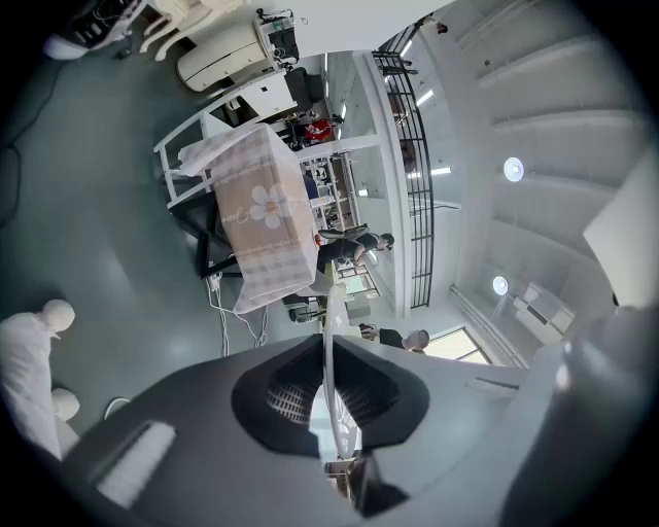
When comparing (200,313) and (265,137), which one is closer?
(265,137)

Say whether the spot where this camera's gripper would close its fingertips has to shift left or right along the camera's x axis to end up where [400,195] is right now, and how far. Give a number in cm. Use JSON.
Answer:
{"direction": "right", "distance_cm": 163.1}

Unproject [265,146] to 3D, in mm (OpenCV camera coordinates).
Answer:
(-232, -405, 462)

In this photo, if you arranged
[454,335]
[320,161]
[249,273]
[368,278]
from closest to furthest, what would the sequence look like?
[249,273]
[320,161]
[454,335]
[368,278]

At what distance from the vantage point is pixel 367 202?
472.1cm

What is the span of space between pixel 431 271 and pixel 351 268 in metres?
3.425

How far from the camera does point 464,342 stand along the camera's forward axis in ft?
11.733

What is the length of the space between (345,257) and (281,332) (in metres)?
1.432

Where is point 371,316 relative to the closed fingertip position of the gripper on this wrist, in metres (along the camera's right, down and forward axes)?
(1.406, 1.902, 4.964)

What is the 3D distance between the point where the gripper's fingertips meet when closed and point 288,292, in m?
0.646

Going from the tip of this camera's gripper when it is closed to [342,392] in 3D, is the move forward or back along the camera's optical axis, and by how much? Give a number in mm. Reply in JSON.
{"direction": "back", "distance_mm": 26}

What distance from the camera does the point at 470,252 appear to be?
13.359 feet

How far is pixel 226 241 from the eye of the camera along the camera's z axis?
3.512 ft

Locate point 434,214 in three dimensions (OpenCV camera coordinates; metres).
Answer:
(2.800, -1.217, 3.661)

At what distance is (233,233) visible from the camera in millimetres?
595

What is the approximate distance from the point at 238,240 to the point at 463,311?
20.399 ft

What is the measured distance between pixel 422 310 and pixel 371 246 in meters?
3.974

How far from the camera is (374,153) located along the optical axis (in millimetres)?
3325

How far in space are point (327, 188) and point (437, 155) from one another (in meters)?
3.540

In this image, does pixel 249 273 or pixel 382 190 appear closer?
pixel 249 273

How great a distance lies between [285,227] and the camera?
59.3 cm

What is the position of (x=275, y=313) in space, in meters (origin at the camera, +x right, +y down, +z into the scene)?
(-0.636, 0.629, 1.710)

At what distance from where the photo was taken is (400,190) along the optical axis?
129.03 inches

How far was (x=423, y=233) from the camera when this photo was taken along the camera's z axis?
395.1 centimetres

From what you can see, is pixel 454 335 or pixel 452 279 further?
pixel 452 279

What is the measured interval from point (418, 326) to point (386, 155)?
4.867m

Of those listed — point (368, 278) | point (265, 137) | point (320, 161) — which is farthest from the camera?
point (368, 278)
